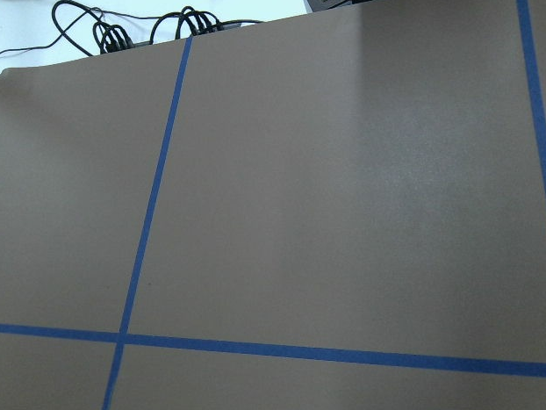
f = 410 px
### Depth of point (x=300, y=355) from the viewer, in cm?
35.7

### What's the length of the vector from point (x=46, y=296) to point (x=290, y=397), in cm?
30.8

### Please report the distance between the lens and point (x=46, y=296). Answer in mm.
468

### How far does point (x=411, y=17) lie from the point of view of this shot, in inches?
18.0

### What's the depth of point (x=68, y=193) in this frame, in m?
0.520

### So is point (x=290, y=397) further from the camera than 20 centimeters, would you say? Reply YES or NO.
YES

